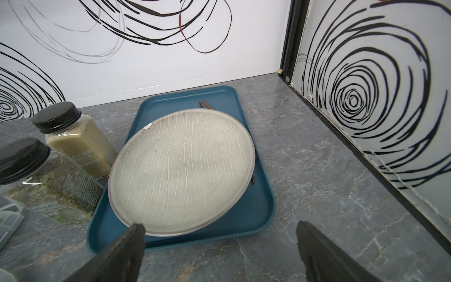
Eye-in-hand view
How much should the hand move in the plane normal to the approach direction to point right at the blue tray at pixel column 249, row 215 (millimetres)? right: 32, down: 70
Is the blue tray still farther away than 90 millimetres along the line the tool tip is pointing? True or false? false
